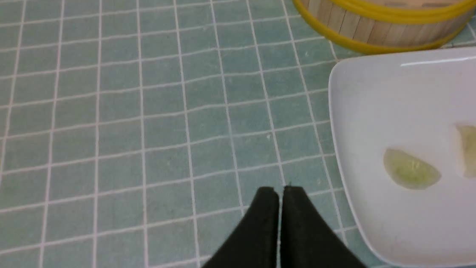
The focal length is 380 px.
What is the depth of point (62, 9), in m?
0.494
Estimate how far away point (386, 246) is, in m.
0.366
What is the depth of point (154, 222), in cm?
37.7
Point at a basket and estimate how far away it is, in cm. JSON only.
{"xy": [401, 21], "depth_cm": 43.2}
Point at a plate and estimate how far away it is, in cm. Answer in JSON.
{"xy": [463, 222], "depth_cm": 38.8}
